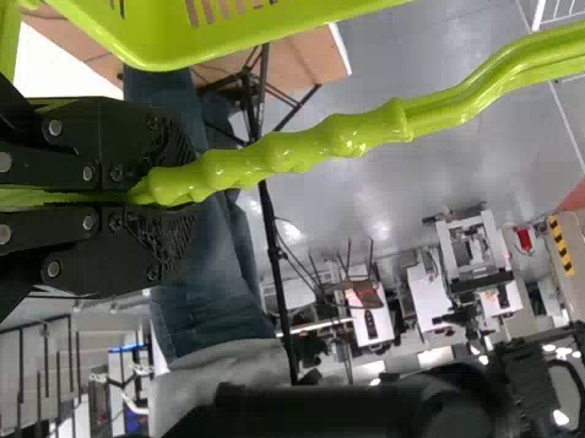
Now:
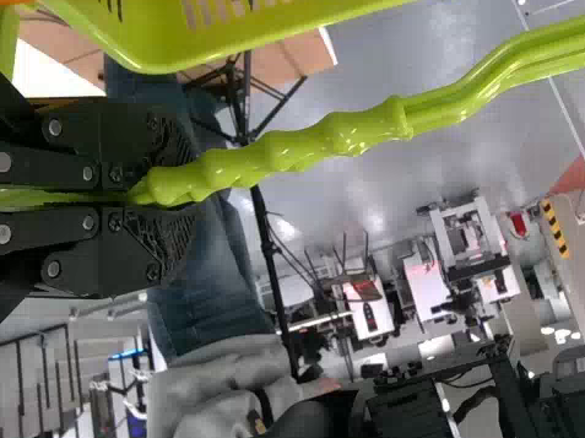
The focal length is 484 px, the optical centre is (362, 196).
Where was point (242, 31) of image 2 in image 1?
moved
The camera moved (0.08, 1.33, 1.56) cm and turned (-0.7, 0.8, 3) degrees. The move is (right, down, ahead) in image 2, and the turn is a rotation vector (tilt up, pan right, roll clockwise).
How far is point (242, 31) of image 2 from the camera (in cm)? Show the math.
Same point in image 1: it moved, so can't triangulate
Estimated depth ≈ 38.1 cm
